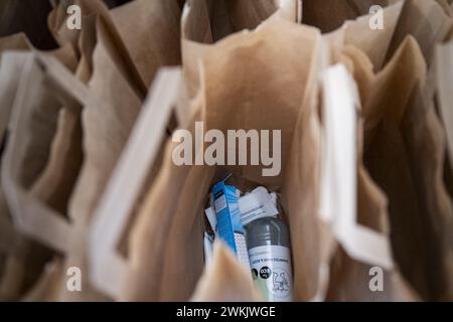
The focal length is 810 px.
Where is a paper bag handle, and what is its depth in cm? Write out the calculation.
Location: (129, 184)
Edge pixels: (95, 285), (169, 67)
Apparent size = sqrt((169 - 95)^2 + (285 - 67)^2) = 230 px
True size ≈ 18.5 cm
Distance = focal length * true size / apparent size = 810 * 18.5 / 230 = 65.2 cm
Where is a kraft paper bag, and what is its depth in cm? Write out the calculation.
Location: (194, 182)
Edge pixels: (156, 299), (305, 27)
Apparent size = sqrt((305 - 156)^2 + (299 - 27)^2) = 310 px
True size ≈ 30.7 cm
Distance = focal length * true size / apparent size = 810 * 30.7 / 310 = 80.2 cm
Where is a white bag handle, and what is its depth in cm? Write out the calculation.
Location: (345, 177)
Edge pixels: (323, 298), (333, 66)
Apparent size = sqrt((333 - 323)^2 + (298 - 66)^2) = 232 px
True size ≈ 18.9 cm
Distance = focal length * true size / apparent size = 810 * 18.9 / 232 = 66.0 cm
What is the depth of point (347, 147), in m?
0.663
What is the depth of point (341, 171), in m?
0.656
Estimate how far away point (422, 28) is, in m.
0.840
